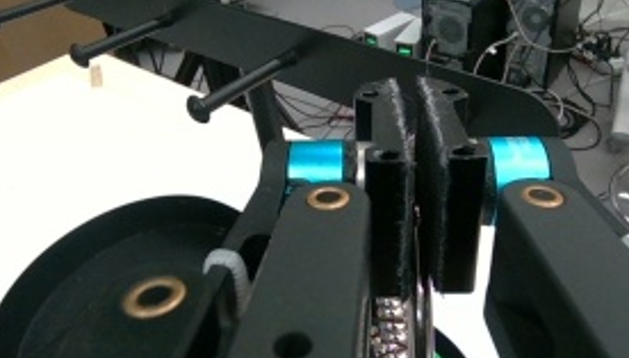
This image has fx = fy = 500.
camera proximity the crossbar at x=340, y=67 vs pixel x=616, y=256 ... Pixel x=616, y=256
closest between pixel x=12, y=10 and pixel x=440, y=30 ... Pixel x=12, y=10
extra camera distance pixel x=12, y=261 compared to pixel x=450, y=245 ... 29.1 cm
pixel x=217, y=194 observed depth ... 40.0 cm
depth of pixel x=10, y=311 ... 31.2 cm
